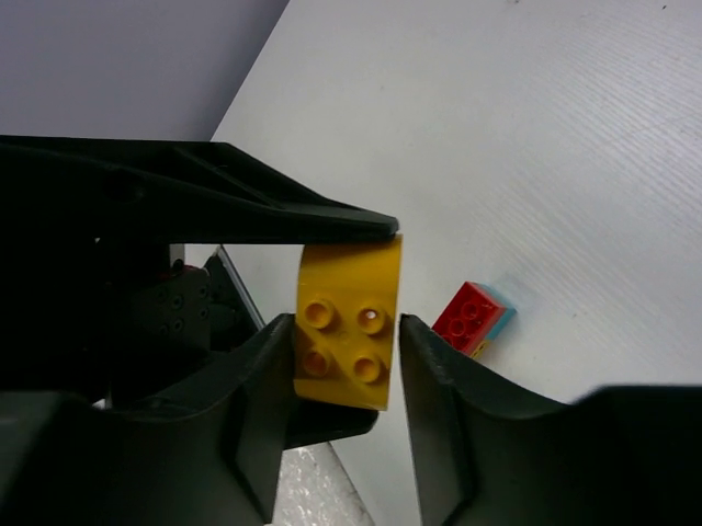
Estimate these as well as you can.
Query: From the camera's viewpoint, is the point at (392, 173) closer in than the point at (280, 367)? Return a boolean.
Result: False
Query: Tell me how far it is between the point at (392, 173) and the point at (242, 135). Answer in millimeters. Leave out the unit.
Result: 260
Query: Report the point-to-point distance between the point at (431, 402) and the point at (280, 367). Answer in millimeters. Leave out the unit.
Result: 47
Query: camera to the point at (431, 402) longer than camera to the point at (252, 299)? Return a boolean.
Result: False
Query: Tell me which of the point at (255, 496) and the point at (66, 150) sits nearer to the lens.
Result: point at (255, 496)
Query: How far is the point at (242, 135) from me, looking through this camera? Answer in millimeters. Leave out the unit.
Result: 583
